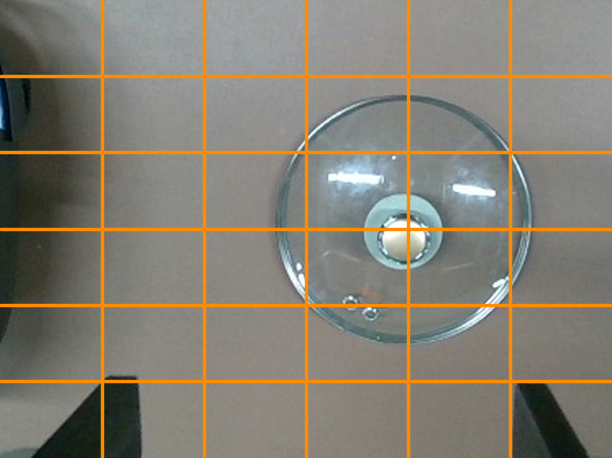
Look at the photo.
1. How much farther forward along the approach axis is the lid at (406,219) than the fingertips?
37.9 cm
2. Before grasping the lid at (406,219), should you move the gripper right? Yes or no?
Yes
